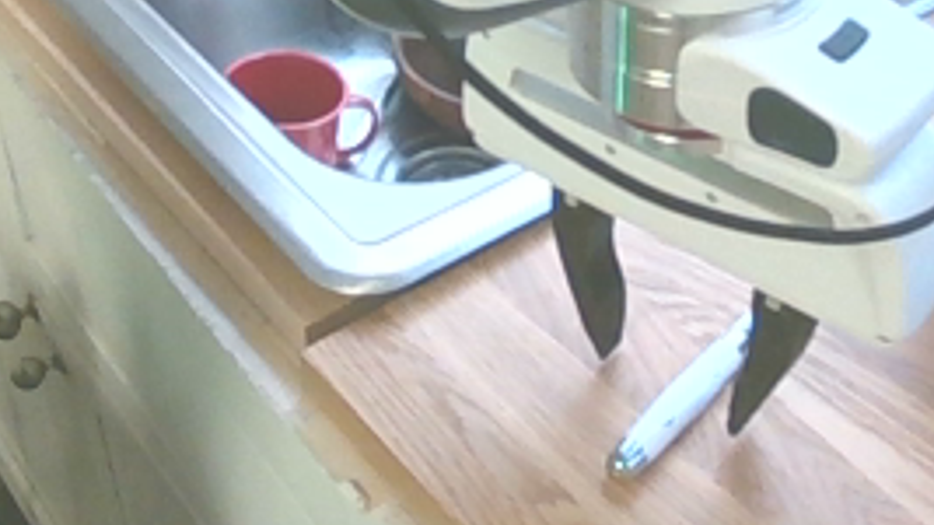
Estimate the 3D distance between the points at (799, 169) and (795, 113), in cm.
2.6
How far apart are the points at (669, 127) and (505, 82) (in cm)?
8.9
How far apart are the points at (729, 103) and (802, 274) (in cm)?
8.0
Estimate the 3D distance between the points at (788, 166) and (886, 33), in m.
0.054
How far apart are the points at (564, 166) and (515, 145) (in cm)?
2.5
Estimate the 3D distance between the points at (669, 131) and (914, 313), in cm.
10.0
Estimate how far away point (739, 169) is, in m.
0.479
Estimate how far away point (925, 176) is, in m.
0.443
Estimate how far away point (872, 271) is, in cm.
45.1
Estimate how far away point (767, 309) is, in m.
0.511
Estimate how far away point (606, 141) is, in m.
0.518
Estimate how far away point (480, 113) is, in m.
0.564
